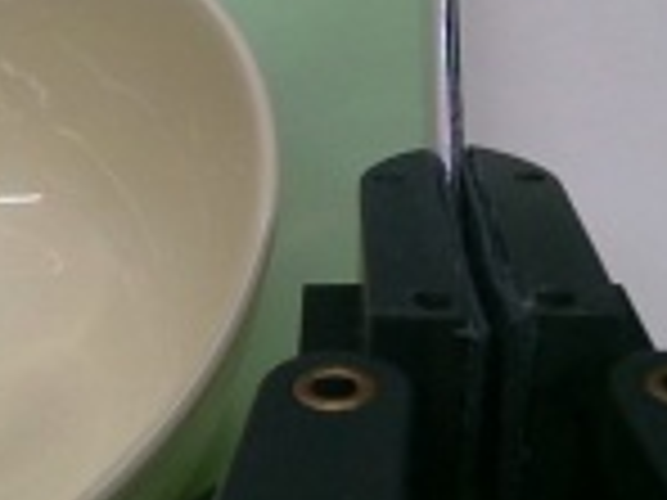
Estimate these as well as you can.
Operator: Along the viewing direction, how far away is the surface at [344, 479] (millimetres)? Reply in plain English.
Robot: Looking through the camera, the surface at [344, 479] is about 64 millimetres away.
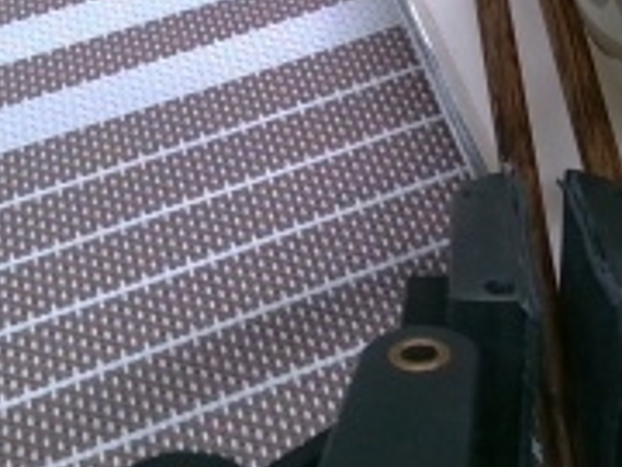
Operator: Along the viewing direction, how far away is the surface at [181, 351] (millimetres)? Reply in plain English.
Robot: Looking through the camera, the surface at [181, 351] is about 132 millimetres away.
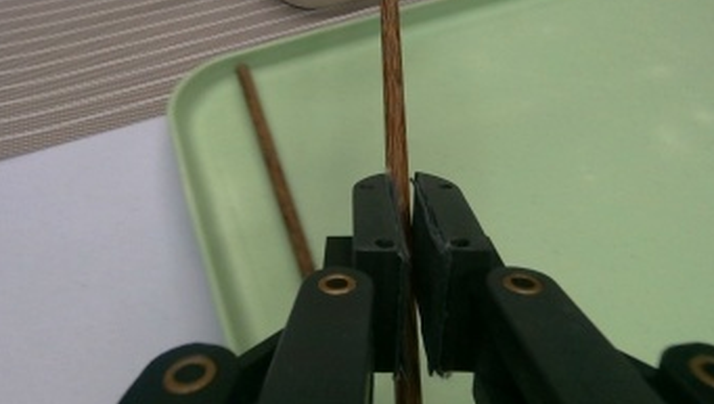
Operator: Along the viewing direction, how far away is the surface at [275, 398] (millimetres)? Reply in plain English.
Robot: Looking through the camera, the surface at [275, 398] is about 51 millimetres away.
